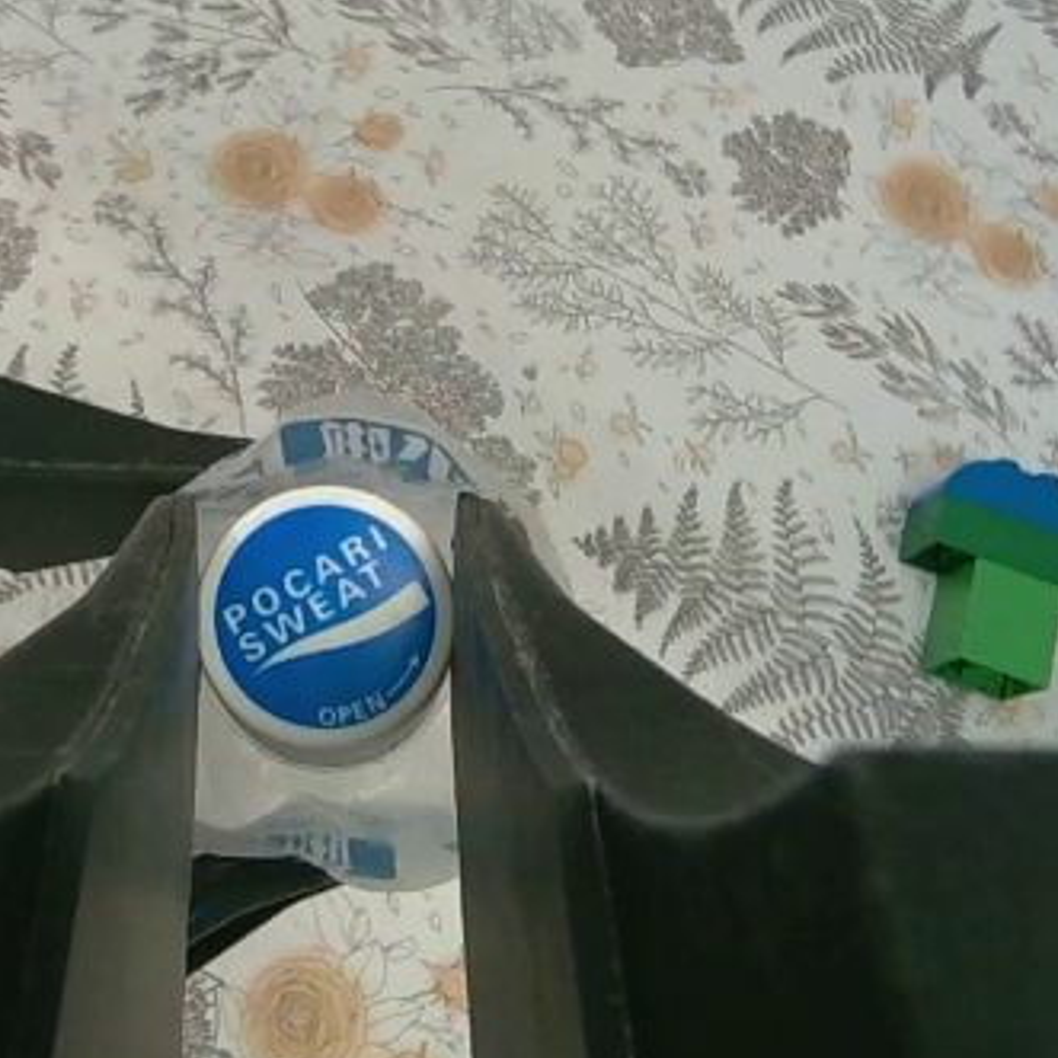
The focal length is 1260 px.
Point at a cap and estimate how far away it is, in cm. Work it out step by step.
Pixel: (324, 592)
Endpoints: (327, 487), (327, 762)
Span in pixels = 762 − 487 = 275 px
Real span ≈ 3.0 cm
Depth = focal length × real span / span in pixels = 1260 × 3.0 / 275 = 13.7 cm
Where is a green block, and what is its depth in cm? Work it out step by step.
Pixel: (992, 640)
Endpoints: (981, 692), (1007, 567)
Span in pixels = √((1007 − 981)² + (692 − 567)²) = 128 px
Real span ≈ 4.6 cm
Depth = focal length × real span / span in pixels = 1260 × 4.6 / 128 = 45.3 cm
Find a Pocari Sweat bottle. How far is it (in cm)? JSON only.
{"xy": [330, 516], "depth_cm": 14.1}
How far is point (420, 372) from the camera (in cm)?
50.4
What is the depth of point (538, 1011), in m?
0.069
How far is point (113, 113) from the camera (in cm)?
54.8
